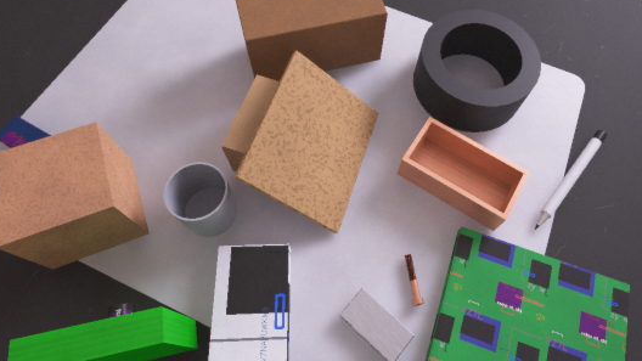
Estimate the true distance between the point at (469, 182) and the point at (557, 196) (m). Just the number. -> 0.076
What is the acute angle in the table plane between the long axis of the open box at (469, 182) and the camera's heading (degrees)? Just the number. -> 53
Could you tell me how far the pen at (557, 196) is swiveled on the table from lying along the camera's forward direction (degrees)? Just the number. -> 45
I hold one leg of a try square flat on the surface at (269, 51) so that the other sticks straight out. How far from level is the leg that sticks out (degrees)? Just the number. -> 0
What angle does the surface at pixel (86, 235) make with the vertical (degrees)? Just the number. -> 0
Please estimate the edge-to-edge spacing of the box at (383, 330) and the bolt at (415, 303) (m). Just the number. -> 0.017
